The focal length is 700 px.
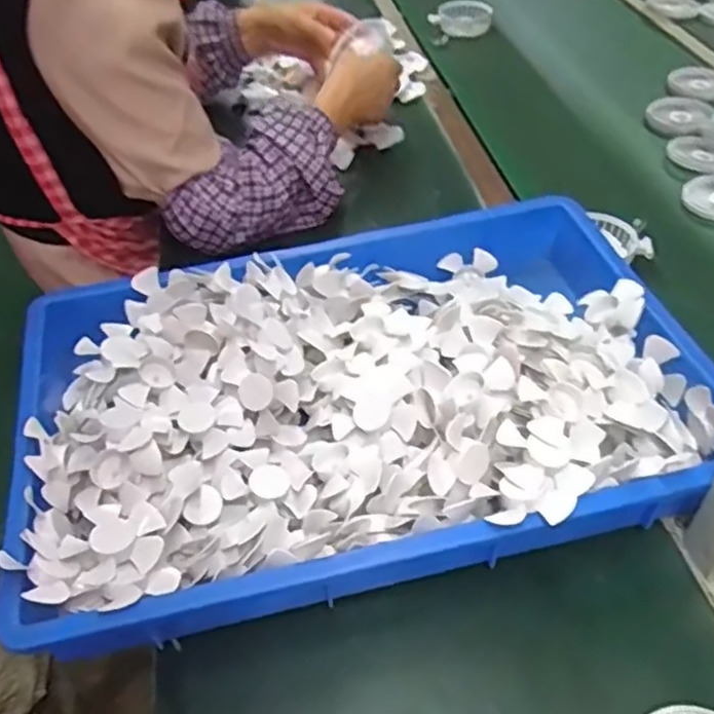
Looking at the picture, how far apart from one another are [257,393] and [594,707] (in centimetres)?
34.6

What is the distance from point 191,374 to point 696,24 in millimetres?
1164

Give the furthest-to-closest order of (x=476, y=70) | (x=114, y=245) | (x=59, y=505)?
(x=476, y=70) > (x=114, y=245) > (x=59, y=505)

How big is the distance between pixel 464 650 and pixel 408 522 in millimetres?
98

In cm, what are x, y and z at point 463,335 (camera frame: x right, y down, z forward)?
(9.1, -1.7, 60.5)

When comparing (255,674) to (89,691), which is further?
(89,691)

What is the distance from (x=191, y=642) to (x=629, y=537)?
0.34 m

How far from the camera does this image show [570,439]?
50.3 centimetres

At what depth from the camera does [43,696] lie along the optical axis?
0.93 meters

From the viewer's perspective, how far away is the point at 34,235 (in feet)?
2.98

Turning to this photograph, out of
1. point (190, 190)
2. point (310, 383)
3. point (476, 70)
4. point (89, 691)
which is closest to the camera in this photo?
point (310, 383)

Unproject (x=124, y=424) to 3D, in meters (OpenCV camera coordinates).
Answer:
(-0.184, 0.054, 0.548)

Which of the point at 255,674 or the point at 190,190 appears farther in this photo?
the point at 190,190

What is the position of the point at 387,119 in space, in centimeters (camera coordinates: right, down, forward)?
(4.4, -34.2, 105.9)

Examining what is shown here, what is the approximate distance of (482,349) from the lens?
574 mm

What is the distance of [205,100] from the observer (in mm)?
1072

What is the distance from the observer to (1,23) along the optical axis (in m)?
0.73

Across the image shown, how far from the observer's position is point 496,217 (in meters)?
0.75

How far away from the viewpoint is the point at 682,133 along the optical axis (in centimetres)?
100.0

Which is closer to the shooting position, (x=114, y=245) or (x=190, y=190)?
(x=190, y=190)

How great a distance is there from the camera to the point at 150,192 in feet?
2.61

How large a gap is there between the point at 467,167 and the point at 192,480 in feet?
1.98

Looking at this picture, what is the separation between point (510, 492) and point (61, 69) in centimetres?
57.1
